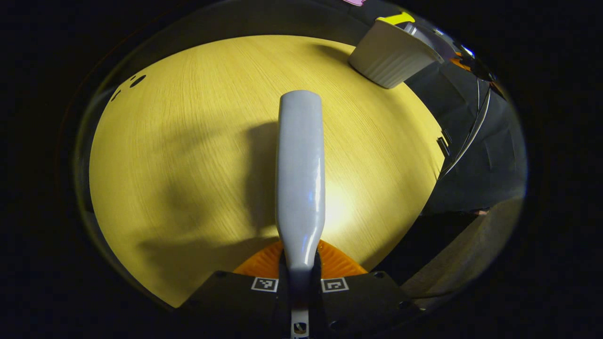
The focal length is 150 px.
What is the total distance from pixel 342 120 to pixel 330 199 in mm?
121

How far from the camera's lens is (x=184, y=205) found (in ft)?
0.386

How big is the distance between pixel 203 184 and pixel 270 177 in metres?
0.070

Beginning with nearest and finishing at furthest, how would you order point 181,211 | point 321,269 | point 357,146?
1. point 321,269
2. point 181,211
3. point 357,146

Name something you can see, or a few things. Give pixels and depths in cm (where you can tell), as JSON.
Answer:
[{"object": "broom", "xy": [300, 174], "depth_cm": 9.2}, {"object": "bin", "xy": [391, 56]}]

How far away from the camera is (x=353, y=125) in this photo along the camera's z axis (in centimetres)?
19.4

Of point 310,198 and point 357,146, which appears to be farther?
point 357,146

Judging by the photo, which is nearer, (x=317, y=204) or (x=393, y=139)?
(x=317, y=204)

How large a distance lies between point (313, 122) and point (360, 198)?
4.82 inches

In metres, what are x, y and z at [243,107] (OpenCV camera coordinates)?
(-0.067, -0.086, 0.152)

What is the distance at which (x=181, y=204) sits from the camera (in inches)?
4.58

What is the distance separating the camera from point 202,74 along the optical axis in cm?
14.3

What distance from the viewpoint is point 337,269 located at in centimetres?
7.9

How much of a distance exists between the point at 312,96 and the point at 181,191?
162 mm

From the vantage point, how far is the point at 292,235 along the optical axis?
0.085 meters

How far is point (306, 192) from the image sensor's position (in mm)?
90

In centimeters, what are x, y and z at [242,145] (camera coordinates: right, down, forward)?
(-6.1, -3.2, 14.6)

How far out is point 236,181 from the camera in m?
0.138
